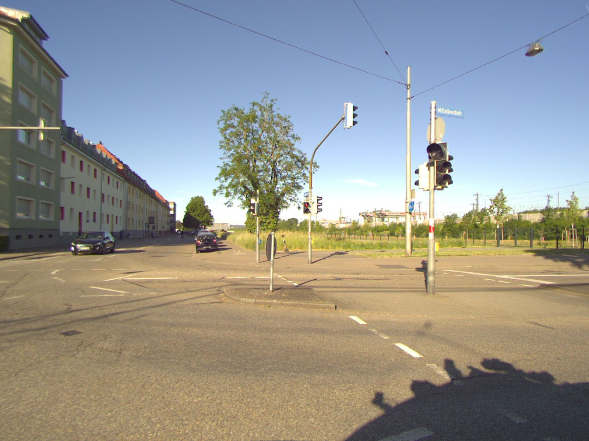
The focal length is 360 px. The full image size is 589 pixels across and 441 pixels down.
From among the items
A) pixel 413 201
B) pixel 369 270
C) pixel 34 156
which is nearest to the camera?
pixel 369 270

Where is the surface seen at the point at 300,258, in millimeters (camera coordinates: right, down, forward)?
(300, 1883, 18791)

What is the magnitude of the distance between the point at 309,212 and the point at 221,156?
92.7 feet

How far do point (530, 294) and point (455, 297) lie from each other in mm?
1990

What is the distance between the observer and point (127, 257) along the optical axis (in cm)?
1719

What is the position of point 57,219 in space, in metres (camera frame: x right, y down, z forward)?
(-23.86, -0.10, 35.85)

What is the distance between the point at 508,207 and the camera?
123 feet

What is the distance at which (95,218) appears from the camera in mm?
49143

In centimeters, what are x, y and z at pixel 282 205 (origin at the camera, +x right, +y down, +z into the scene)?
(-131, -156, 3940)

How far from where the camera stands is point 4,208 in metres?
26.6

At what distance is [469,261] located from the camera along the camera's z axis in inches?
710

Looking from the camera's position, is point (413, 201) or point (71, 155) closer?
point (413, 201)

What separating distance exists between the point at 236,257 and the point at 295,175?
24814mm

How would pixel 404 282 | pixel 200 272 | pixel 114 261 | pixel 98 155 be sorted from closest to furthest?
pixel 404 282
pixel 200 272
pixel 114 261
pixel 98 155

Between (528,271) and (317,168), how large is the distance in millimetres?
28192

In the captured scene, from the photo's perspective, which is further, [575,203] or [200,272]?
[575,203]

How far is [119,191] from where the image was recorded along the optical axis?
62.8 m

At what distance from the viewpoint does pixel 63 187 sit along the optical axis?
3774 cm

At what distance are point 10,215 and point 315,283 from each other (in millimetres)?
28685

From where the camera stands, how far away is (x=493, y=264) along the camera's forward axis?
672 inches

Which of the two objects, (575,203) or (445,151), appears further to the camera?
(575,203)

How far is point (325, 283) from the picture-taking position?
905 cm

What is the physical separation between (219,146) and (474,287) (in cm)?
3483
